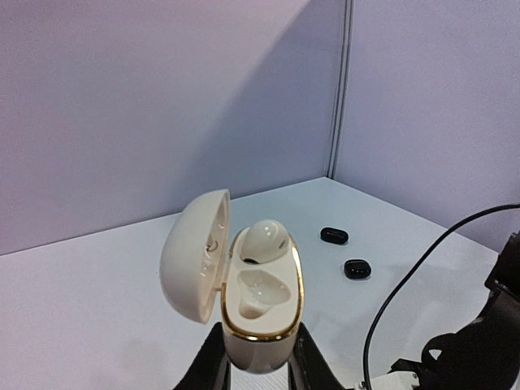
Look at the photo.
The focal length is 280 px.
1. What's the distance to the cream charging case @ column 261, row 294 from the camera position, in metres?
0.075 metres
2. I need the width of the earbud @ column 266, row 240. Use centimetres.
1.5 centimetres
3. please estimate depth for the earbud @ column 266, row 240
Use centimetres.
8.7 centimetres
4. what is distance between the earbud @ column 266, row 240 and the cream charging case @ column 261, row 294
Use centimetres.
1.8 centimetres
